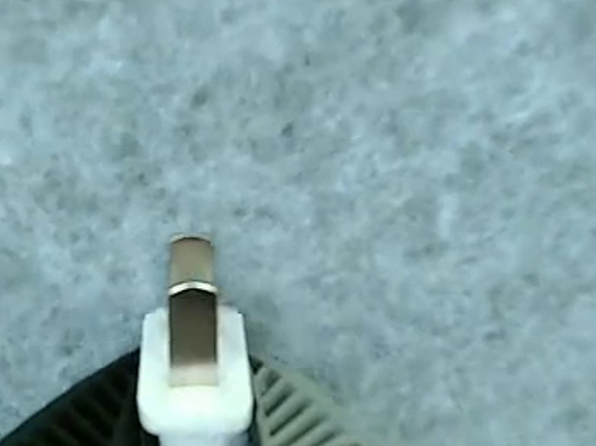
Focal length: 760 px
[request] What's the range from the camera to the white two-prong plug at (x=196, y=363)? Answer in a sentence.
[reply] The white two-prong plug at (x=196, y=363) sits 111 millimetres from the camera.
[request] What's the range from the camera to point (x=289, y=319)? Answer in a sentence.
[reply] Point (x=289, y=319) sits 151 millimetres from the camera.
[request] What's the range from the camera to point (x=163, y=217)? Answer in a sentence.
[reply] Point (x=163, y=217) sits 141 millimetres from the camera.
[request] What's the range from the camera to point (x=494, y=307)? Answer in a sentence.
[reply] Point (x=494, y=307) sits 154 millimetres from the camera.
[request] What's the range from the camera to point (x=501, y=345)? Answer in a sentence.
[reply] Point (x=501, y=345) sits 157 millimetres from the camera.
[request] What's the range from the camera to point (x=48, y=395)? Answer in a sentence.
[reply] Point (x=48, y=395) sits 151 millimetres from the camera.
